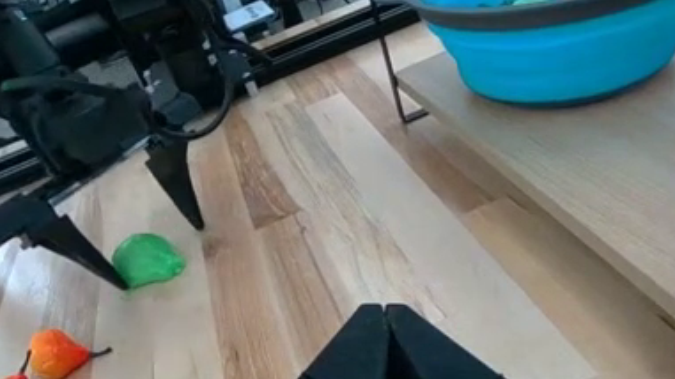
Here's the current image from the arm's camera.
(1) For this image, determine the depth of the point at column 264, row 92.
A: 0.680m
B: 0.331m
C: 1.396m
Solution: A: 0.680m
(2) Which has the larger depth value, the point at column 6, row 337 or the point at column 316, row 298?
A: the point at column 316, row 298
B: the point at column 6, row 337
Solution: B: the point at column 6, row 337
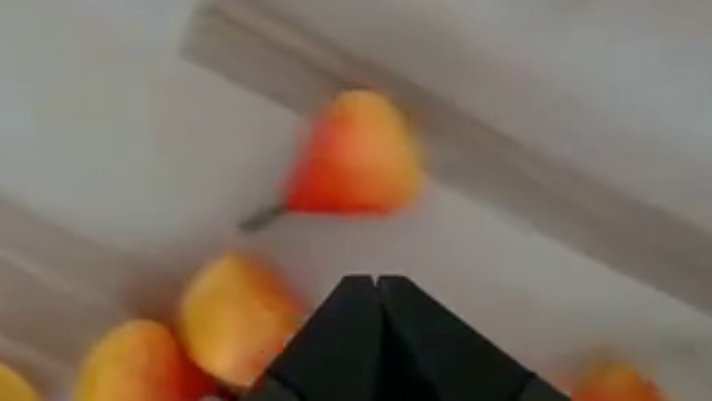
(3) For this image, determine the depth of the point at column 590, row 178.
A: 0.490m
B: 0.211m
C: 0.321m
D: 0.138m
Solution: B: 0.211m
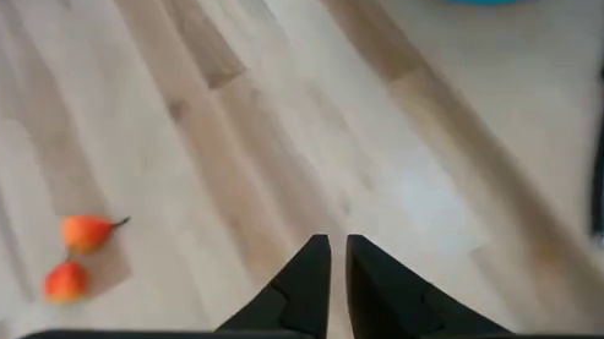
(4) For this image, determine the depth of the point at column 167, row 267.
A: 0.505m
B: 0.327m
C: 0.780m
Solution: B: 0.327m
